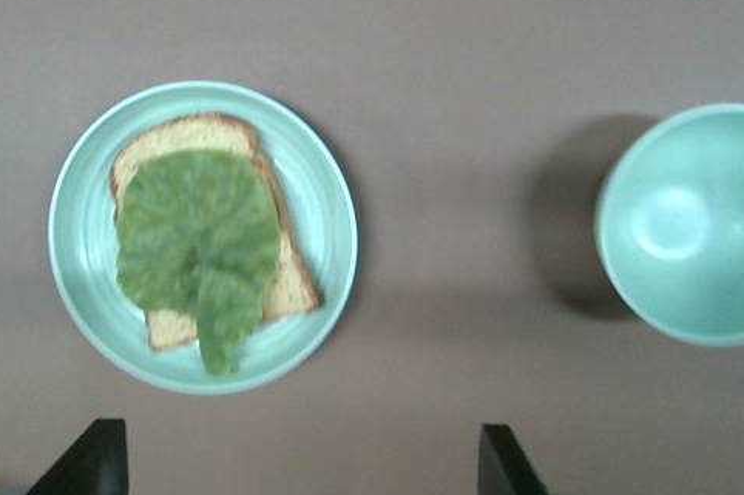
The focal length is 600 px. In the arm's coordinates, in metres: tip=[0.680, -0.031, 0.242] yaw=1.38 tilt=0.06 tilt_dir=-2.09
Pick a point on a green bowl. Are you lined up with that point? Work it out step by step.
Green bowl: pixel (715, 204)
Going straight down, the gripper lands at: (343, 305)
Offset right in the picture ≈ 0.232 m
Offset up in the picture ≈ 0.059 m
Picture right, in the arm's axes = (cos(yaw), sin(yaw)) = (cos(1.38), sin(1.38)) = (0.190, 0.982)
Picture up, in the arm's axes = (-sin(yaw), cos(yaw)) = (-0.982, 0.190)
Move = offset right × picture right + offset up × picture up = 0.232 × (0.190, 0.982) + 0.059 × (-0.982, 0.190) = (-0.014, 0.239) m
New position = tip + move = (0.680, -0.031) + (-0.014, 0.239) = (0.666, 0.208) m
Distance to move = √((-0.014)² + 0.239²) = 0.239 m
Lined up (within 0.02 m)? 0.239 ≥ 0.02, so no
